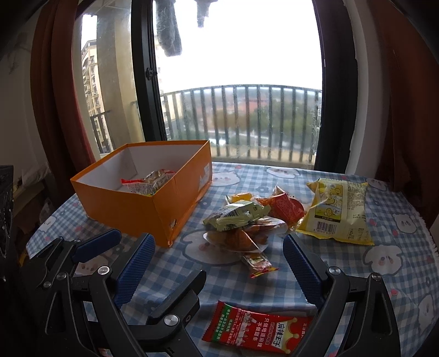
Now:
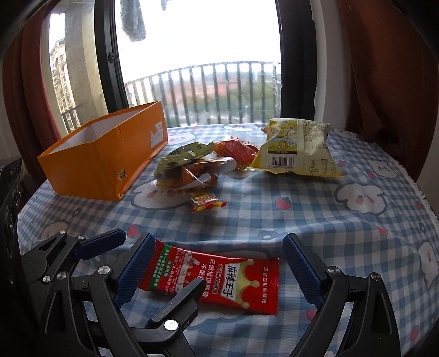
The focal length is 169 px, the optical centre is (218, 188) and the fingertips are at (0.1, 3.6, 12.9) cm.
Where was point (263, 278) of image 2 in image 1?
[302, 331]
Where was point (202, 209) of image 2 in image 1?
[259, 274]
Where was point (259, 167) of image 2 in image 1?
[305, 230]
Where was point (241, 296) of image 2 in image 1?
[286, 346]
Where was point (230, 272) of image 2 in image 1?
[280, 328]
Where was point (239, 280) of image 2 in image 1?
[285, 334]
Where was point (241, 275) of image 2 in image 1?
[287, 330]
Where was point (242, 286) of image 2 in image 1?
[287, 338]
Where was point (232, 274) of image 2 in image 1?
[281, 330]
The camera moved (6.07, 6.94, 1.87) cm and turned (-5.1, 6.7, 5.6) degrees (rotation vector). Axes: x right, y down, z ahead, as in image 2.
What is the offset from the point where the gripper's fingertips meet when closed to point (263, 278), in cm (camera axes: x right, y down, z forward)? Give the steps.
In image 1: (302, 331)
Lens distortion: too large to triangulate
Depth ≈ 14.4 cm
Right of the camera ≈ 4.3 cm
Down from the camera ≈ 8.7 cm
Offset = (right, down, depth) - fingertips = (4.3, 8.7, 14.4) - (0.1, 3.6, 12.9) = (4.2, 5.1, 1.5) cm
Between the fingers? no
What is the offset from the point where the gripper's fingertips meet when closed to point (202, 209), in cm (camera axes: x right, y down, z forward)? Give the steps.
In image 1: (259, 274)
Lens distortion: too large to triangulate
Depth ≈ 20.2 cm
Right of the camera = (x - centre x) * depth / focal length = (202 - 218) * 20.2 / 169 = -1.9 cm
Down from the camera = (y - centre y) * depth / focal length = (209 - 188) * 20.2 / 169 = 2.5 cm
Offset = (right, down, depth) - fingertips = (-1.9, 2.5, 20.2) - (0.1, 3.6, 12.9) = (-2.0, -1.1, 7.3) cm
Between the fingers? no
